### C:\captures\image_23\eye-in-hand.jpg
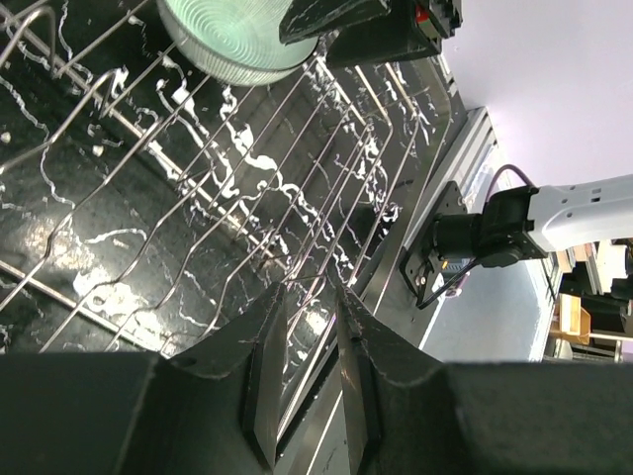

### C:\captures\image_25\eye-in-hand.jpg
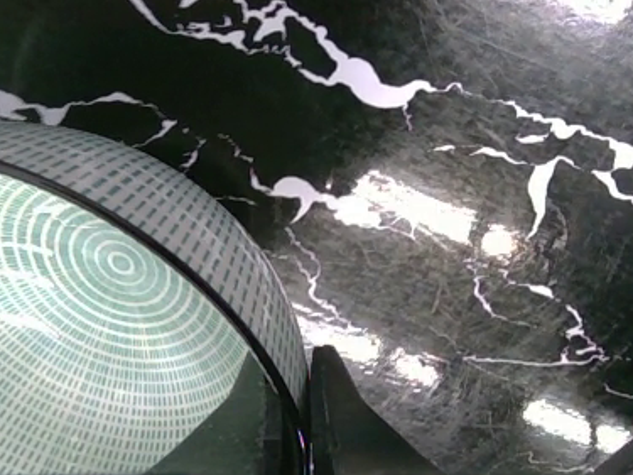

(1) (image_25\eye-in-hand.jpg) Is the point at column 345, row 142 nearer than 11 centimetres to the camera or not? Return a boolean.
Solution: false
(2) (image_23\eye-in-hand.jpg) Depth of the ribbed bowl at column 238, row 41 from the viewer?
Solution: 29.9 centimetres
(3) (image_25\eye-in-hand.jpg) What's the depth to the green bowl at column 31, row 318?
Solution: 17.3 centimetres
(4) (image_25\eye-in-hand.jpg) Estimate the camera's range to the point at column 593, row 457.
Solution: 22.0 centimetres
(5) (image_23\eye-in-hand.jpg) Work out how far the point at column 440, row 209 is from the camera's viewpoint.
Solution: 56.5 centimetres
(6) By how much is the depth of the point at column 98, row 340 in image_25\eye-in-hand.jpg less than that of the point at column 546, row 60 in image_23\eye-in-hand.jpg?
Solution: 44.0 centimetres
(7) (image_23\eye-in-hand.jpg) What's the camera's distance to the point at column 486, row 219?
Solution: 47.9 centimetres
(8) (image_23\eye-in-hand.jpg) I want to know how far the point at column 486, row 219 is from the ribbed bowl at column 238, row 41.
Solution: 35.0 centimetres
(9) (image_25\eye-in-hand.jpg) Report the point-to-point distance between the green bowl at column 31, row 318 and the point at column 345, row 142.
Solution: 9.4 centimetres
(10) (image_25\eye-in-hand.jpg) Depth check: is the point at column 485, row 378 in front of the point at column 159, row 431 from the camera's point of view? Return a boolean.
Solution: false
